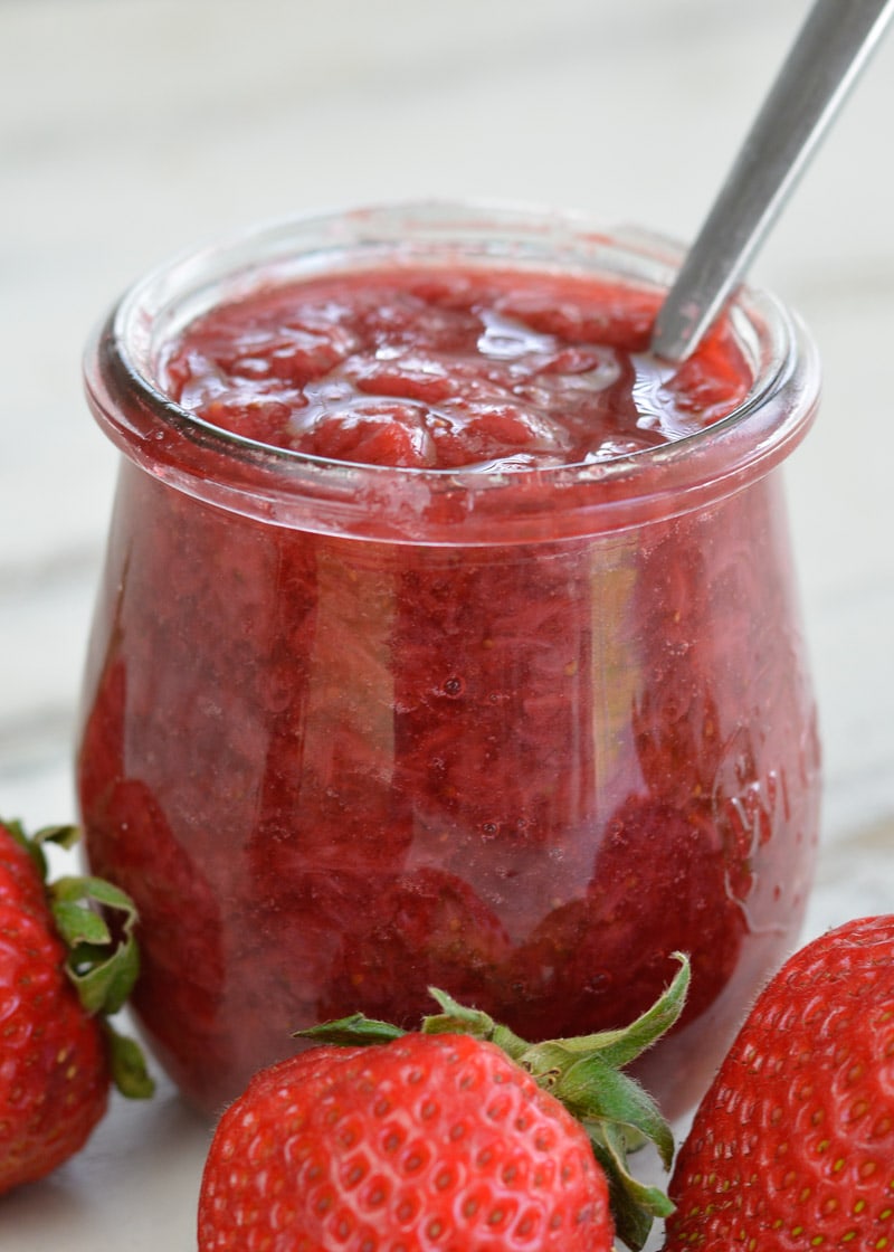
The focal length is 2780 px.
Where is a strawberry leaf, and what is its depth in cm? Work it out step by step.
Pixel: (96, 940)
Edges: (82, 878), (115, 1012)
Size in pixels = √((115 - 82)² + (1012 - 878)²) = 138 px
Real size ≈ 1.3 cm
Distance from the camera = focal length × real size / size in pixels = 2780 × 1.3 / 138 = 26.2 cm
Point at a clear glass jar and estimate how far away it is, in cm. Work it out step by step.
Pixel: (447, 699)
Edges: (172, 267), (697, 1093)
Size in pixels = √((697 - 172)² + (1093 - 267)²) = 979 px
Real size ≈ 9.1 cm
Distance from the camera = focal length × real size / size in pixels = 2780 × 9.1 / 979 = 25.8 cm
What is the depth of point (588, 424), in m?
0.26
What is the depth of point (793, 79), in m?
0.27
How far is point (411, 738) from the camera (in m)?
0.25
